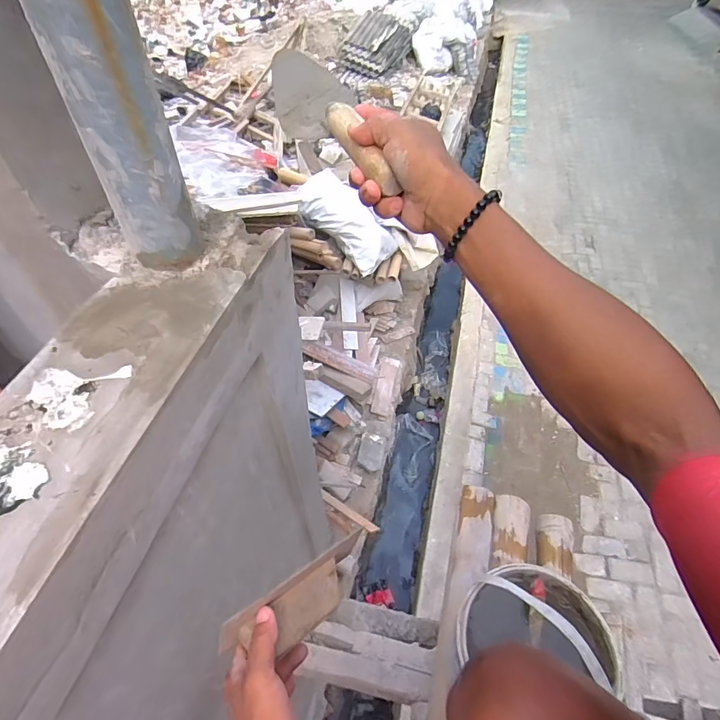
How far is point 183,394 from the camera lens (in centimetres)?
38.1

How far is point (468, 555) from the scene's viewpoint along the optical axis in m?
0.738

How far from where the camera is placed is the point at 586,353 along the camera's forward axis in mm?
302

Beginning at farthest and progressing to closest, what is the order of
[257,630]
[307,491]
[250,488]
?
[307,491] > [250,488] > [257,630]

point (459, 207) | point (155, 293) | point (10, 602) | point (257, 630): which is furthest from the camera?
point (155, 293)

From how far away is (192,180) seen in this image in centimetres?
238.3

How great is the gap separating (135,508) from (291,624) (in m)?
0.176

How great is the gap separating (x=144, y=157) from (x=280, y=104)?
18.3 cm

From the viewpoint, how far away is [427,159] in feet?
1.099

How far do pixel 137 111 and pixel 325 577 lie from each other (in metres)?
0.446

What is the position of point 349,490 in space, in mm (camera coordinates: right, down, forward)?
(-47, 611, 2056)

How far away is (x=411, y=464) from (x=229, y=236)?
7.304ft

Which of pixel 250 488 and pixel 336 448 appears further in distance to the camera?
pixel 336 448

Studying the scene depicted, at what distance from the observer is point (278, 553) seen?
77.6 centimetres

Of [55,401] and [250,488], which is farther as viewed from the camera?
[250,488]

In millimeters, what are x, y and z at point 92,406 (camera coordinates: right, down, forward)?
(-214, 37, 352)

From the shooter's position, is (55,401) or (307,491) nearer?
(55,401)

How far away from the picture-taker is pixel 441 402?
2.805 meters

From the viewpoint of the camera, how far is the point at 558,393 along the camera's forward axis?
328 mm

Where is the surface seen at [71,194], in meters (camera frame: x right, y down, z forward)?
(-0.302, -0.173, 0.460)

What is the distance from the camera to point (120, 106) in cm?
34.4

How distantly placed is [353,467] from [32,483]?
1889 millimetres

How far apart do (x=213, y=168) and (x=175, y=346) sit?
8.052 feet
